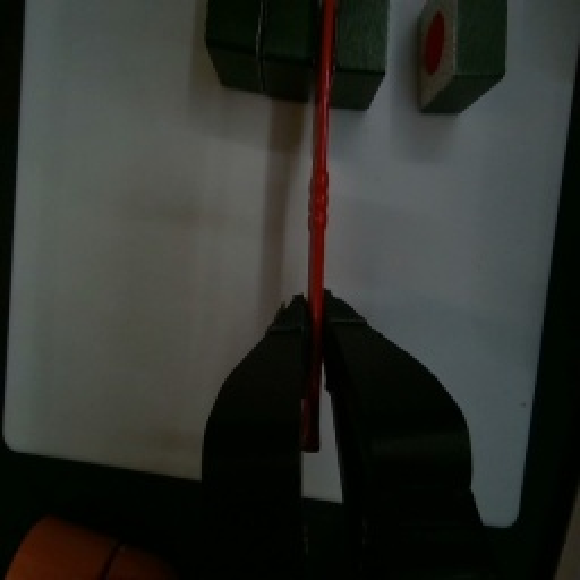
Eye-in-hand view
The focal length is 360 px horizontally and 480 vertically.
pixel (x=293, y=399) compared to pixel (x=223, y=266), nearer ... Pixel (x=293, y=399).
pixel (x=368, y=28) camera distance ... 14.6 cm.
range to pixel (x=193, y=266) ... 19.5 cm.
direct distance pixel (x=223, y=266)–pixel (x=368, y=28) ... 11.1 cm.
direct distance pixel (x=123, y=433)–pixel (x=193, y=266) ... 8.4 cm.
